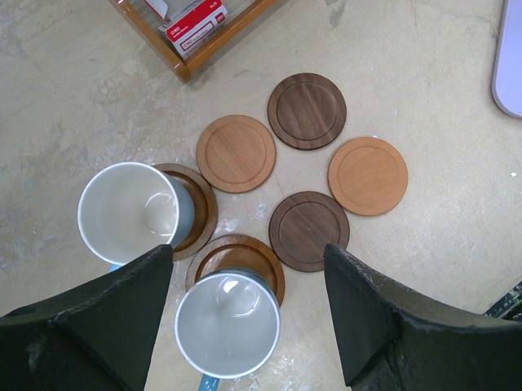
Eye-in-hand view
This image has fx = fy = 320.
hand lined up w/ the orange coaster at <236, 147> to within 40 millimeters?
Answer:
No.
Is the dark coaster at <307, 106> left or right of the robot hand?
Answer:
Right.
In the direction the gripper is pointing, how far off is the red-and-white box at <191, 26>? Report lengths in mm.
Answer:
278 millimeters.
Suppose you drive the end effector forward by 400 millimeters. Would you still come up short of the dark coaster at <307, 106>?
Answer:
No.
Along the approach direction, how far is the orange coaster at <236, 147> past the fingertips? Report lengths in mm.
Answer:
204 millimeters.
